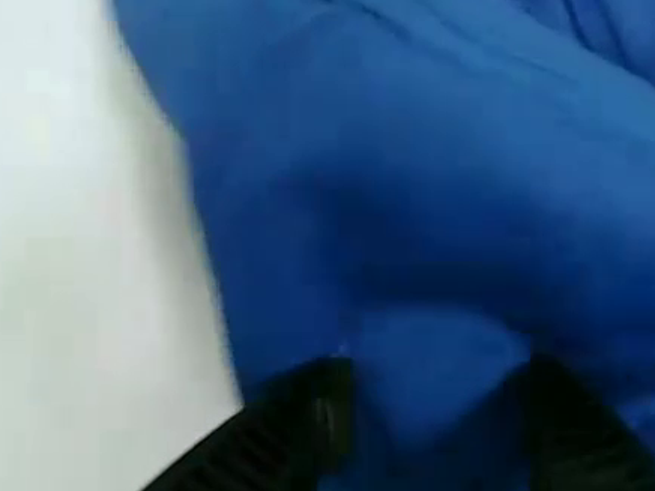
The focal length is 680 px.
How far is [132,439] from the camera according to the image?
0.163 m

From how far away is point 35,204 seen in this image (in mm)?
173

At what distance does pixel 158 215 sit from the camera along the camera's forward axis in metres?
0.161

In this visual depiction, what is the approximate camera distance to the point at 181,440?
0.518ft

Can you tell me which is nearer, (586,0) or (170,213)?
(586,0)

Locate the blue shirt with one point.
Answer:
(478,194)

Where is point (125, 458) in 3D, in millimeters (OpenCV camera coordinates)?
(-48, 51, 164)

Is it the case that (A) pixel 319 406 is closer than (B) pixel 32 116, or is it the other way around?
(A) pixel 319 406

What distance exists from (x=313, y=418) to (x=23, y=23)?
0.125m

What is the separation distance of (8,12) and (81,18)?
0.072 ft

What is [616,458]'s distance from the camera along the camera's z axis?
94 millimetres

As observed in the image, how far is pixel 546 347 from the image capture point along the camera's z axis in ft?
0.404

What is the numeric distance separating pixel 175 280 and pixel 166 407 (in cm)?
3.0

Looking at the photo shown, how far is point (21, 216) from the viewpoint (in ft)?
0.574

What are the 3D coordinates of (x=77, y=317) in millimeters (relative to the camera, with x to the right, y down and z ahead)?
(-60, 18, 169)

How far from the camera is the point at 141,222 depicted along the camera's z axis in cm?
16.3

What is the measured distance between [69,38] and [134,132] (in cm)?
2.9
